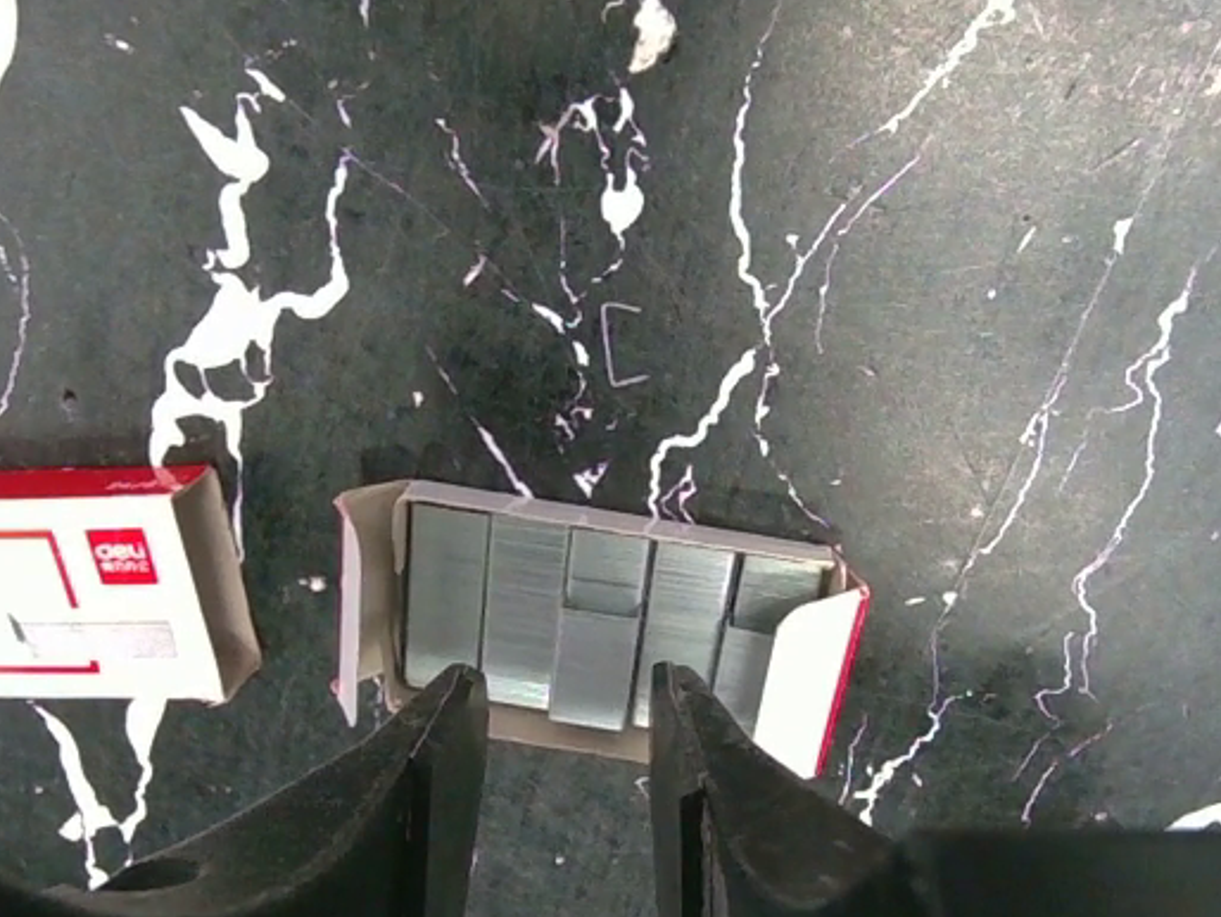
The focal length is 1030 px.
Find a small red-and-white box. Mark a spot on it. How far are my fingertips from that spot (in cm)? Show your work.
Where the fingertips would meet: pixel (560, 688), depth ≈ 14.9 cm
Small red-and-white box: pixel (36, 580), depth ≈ 16.3 cm
Ahead = object depth - fingertip depth = 16.3 - 14.9 = 1.4 cm
Right of the fingertips ≈ -8.4 cm
Down from the fingertips ≈ -1.5 cm
Straight-line distance = √(ahead² + right² + down²) = √(1.4² + (-8.4)² + (-1.5)²) = 8.6 cm
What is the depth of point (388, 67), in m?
0.141
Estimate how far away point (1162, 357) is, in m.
0.147
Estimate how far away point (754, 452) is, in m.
0.159
